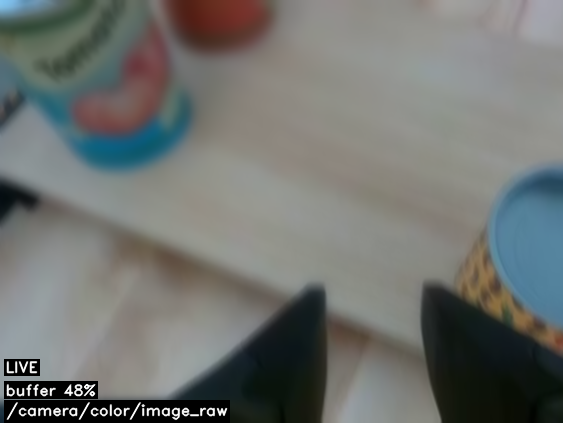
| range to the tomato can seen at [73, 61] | 7.6 in. |
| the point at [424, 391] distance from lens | 9.1 in. |
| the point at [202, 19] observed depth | 10.5 in. |
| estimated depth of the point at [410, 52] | 10.9 in. |
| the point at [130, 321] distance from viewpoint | 10.4 in. |
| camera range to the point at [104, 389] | 9.8 in. |
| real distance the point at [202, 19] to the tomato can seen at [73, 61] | 3.8 in. |
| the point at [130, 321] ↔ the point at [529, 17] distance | 13.5 in. |
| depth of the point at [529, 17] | 13.4 in. |
